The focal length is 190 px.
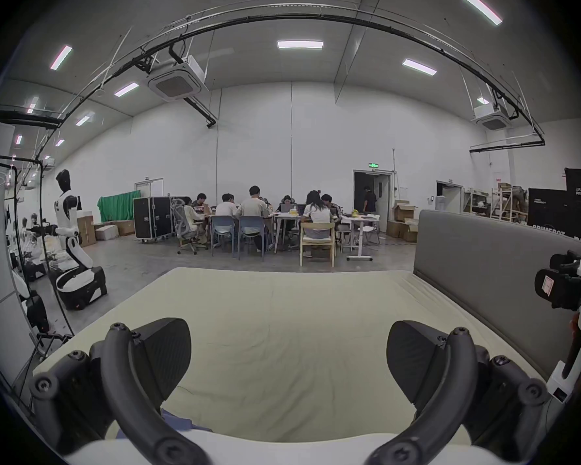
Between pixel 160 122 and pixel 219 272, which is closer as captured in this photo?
pixel 219 272

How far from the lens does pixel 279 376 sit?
0.476 m

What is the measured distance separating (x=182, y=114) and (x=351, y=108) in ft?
20.960

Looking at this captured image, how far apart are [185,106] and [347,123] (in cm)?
620.5

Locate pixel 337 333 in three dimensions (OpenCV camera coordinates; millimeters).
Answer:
(197, 425, 690)

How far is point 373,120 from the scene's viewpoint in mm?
5479

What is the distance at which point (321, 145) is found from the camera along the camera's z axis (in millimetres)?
5701

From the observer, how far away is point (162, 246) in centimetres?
406.2

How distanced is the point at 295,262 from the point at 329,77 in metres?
6.345

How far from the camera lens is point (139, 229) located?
410.9 cm

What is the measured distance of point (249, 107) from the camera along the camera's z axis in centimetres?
549.4

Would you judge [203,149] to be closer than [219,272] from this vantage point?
No

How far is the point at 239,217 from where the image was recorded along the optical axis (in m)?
3.092

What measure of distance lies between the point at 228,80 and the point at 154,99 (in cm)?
326.3

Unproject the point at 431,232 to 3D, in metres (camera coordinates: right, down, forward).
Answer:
(1.001, -0.001, 1.071)

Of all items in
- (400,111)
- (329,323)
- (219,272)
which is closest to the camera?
(329,323)

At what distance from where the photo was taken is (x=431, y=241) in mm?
1076

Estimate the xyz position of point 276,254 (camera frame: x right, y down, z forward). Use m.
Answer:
(-0.286, 0.432, 3.673)

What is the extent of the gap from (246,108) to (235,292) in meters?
6.606

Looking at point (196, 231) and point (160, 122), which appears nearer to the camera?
point (196, 231)

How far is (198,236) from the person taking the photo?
12.770 feet

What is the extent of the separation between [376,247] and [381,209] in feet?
9.708

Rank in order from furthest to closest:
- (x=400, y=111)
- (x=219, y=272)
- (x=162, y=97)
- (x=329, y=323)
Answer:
(x=400, y=111) > (x=162, y=97) > (x=219, y=272) > (x=329, y=323)
